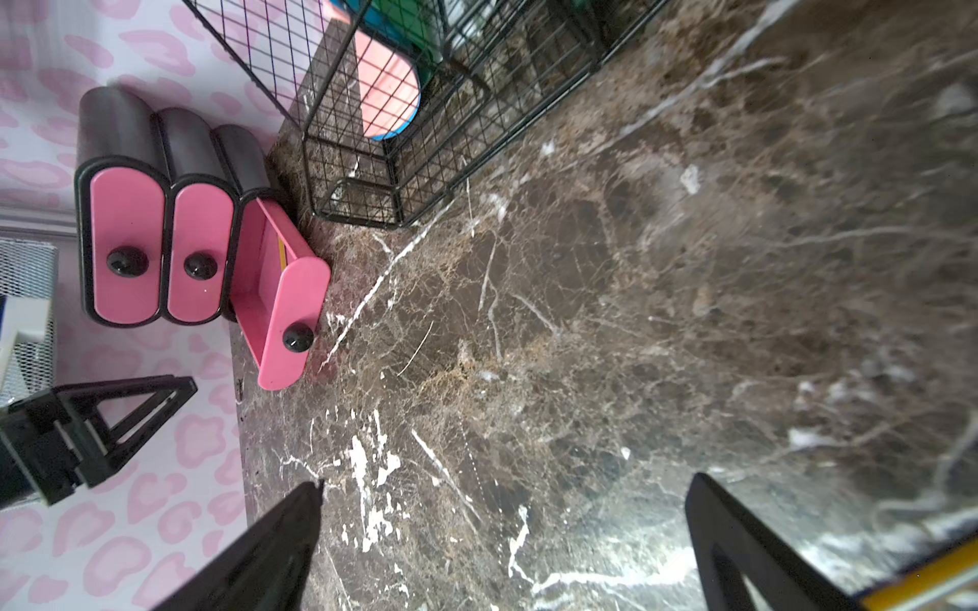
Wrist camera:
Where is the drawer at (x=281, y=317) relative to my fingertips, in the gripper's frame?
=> left: 226 mm, down: 88 mm, forward: 263 mm
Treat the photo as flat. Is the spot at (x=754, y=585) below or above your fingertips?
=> below
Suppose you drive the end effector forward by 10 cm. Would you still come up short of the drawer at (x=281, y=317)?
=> yes
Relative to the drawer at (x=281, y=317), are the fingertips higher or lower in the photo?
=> lower
